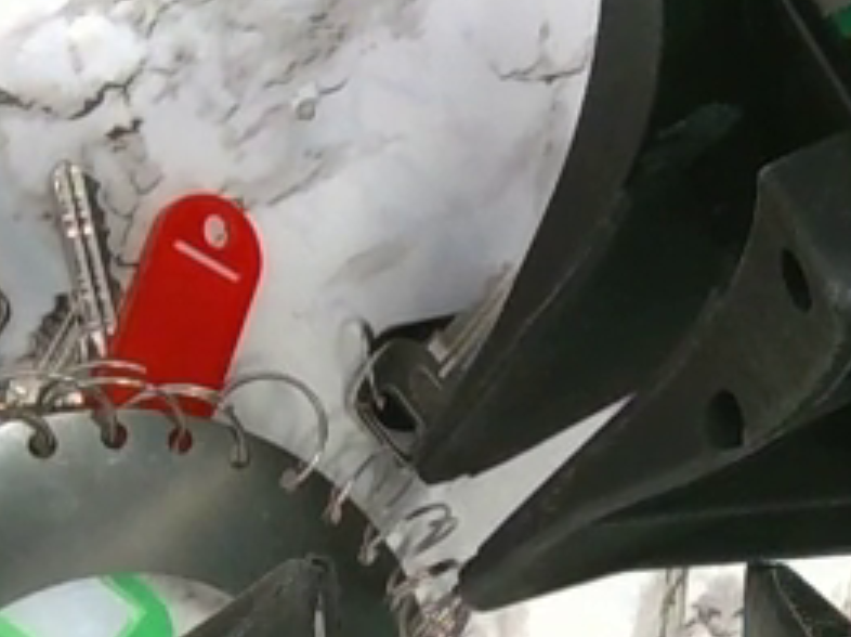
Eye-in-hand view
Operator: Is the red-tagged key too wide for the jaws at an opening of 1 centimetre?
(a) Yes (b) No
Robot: (a) Yes
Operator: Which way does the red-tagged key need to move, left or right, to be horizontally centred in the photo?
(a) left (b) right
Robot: (b) right
